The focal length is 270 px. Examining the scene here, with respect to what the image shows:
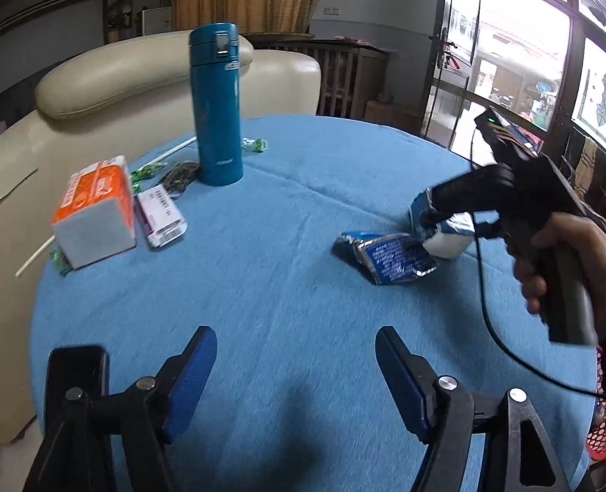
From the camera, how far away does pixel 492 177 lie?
16.3cm

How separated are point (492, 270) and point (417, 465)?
0.257m

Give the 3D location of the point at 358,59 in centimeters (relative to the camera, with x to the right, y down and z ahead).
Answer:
(41.7, -137.4, 156.4)

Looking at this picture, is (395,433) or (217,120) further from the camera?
(217,120)

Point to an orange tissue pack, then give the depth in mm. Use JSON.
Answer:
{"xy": [95, 215], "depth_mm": 211}

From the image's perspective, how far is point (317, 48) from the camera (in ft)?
5.393

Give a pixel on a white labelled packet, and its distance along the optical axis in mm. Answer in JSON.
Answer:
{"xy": [163, 215], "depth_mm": 283}

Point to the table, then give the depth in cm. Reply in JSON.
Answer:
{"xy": [273, 266], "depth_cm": 26.0}

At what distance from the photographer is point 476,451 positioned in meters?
0.129

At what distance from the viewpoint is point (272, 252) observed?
0.273 m

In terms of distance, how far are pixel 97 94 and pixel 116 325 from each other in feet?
1.316

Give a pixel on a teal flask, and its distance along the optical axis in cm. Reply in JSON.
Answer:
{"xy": [217, 107], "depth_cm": 29.0}

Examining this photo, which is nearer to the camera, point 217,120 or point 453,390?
point 453,390

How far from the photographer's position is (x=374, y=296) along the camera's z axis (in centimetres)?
24.2

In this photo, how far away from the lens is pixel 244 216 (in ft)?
1.032

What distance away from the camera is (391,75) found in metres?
1.976

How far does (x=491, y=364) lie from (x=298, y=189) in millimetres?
322

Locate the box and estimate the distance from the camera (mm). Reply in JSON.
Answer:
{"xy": [445, 232], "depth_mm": 254}

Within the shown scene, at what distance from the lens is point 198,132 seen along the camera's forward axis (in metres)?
0.317

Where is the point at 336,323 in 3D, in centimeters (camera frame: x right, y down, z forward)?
(2.9, 6.5, 21.8)

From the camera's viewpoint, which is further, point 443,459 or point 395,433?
point 395,433

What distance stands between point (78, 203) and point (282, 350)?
256 millimetres

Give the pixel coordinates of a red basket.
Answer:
(603, 430)
